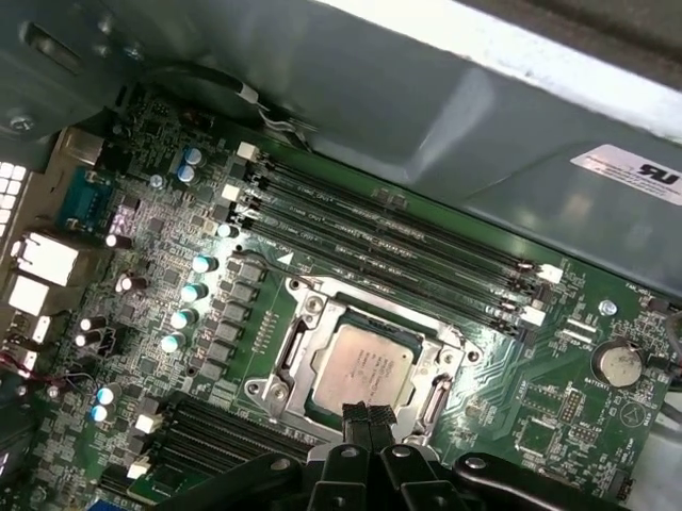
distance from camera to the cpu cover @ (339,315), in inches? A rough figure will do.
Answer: approximately 8 inches
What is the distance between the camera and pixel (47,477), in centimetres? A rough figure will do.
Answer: approximately 21 centimetres
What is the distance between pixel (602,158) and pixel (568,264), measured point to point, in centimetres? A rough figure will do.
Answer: approximately 13 centimetres
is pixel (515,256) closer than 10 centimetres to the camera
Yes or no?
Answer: no
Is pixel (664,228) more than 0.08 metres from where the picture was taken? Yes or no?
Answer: yes
